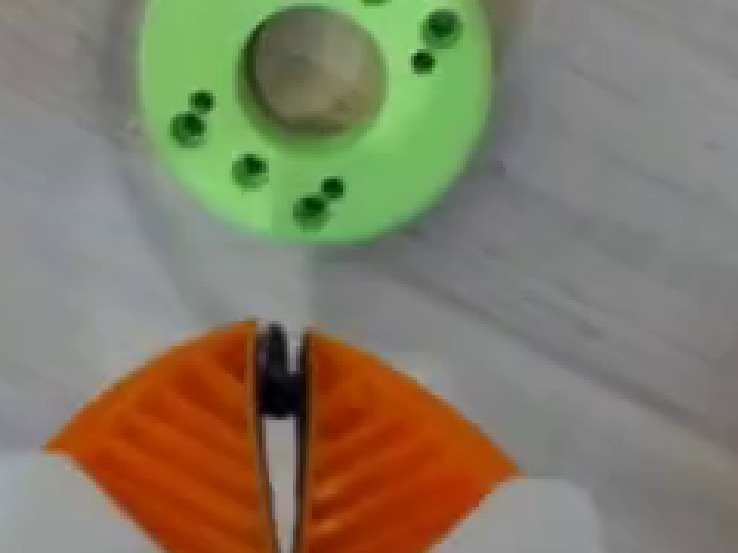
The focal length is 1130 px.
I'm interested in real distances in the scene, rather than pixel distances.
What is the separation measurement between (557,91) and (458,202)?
39 mm

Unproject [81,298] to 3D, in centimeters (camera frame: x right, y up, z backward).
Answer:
(-8.7, -0.7, -33.4)

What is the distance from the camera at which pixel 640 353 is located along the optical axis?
13.06 inches

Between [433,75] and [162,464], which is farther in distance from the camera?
[433,75]

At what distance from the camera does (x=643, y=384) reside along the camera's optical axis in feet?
1.10

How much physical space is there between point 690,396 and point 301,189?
13.1cm

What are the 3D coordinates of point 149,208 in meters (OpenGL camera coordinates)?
(-0.063, 0.020, -0.321)

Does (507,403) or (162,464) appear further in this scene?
(507,403)

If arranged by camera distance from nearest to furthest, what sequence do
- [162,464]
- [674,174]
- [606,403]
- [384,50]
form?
[162,464] → [384,50] → [674,174] → [606,403]

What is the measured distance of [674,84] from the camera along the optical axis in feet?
0.99

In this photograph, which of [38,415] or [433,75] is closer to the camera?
[433,75]

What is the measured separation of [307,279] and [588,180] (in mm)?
82

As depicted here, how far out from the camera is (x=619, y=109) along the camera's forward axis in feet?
1.00

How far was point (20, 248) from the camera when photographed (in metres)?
0.33

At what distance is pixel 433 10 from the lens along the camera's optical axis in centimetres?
27.8

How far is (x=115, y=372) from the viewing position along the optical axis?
13.53 inches

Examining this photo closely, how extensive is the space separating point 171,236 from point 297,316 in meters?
0.04

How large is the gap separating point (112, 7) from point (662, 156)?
0.15 meters

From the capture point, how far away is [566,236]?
319 millimetres

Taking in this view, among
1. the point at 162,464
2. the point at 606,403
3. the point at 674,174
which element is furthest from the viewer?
the point at 606,403

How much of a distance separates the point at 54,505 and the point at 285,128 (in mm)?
168

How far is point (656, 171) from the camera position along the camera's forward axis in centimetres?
31.0

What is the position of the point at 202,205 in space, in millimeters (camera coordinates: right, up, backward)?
(-48, 20, -320)
